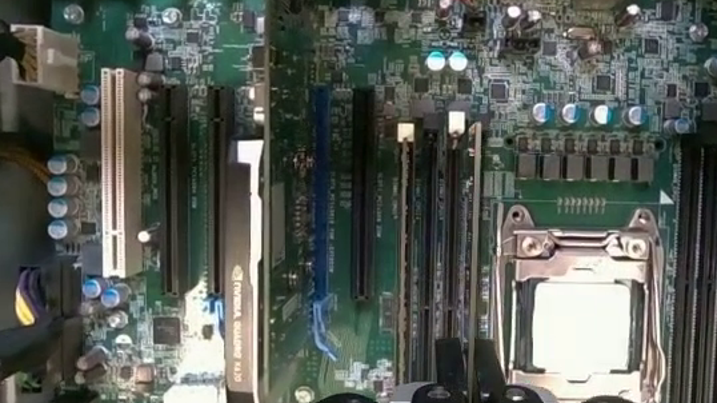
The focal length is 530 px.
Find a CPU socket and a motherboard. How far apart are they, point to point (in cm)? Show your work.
CPU socket: at (581, 302), depth: about 22.7 cm
Motherboard: at (351, 180), depth: about 22.9 cm
Gap across the image: about 11.3 cm
Depth gap = 22.9 - 22.7 = 0.2 cm
Distance = sqrt(gap across the image^2 + depth gap^2) = sqrt(11.3^2 + 0.2^2) = 11.3 cm
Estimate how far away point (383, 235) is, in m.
0.23
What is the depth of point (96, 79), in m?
0.22
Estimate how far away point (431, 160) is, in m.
0.22
